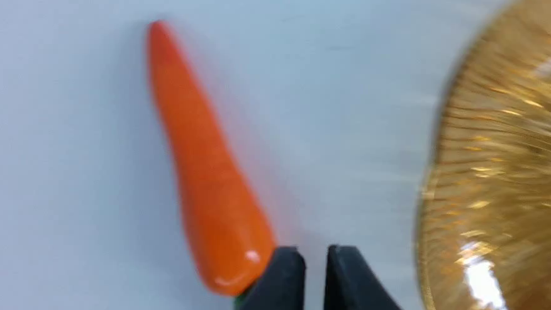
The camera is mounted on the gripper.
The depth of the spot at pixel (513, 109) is 22.6 cm.
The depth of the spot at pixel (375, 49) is 26.6 cm.
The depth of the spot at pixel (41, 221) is 31.8 cm.
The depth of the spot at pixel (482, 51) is 23.1 cm.
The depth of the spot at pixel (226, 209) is 26.0 cm.
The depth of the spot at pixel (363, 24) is 26.7 cm.
